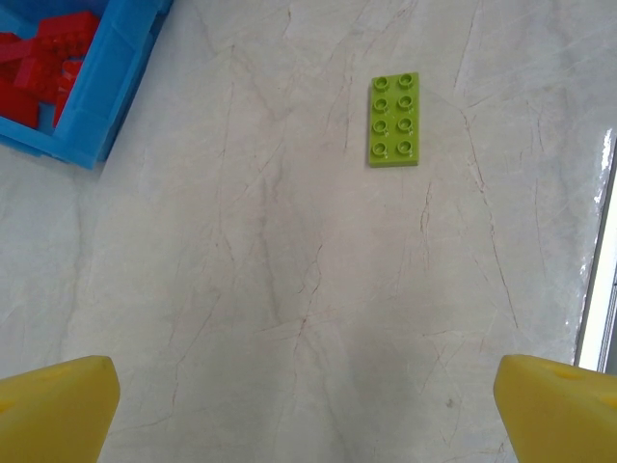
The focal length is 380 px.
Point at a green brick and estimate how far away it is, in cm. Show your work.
Pixel: (395, 94)
Edge pixels: (370, 120), (418, 120)
Size in the image = 418 - 370 = 48 px
Actual size ~ 3.1 cm
Distance from the camera = focal length * actual size / size in the image = 380 * 3.1 / 48 = 24.5 cm
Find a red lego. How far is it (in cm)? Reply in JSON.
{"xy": [17, 105], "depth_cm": 35.7}
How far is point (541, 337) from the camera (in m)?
0.21
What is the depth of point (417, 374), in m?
0.22
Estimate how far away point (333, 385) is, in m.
0.24
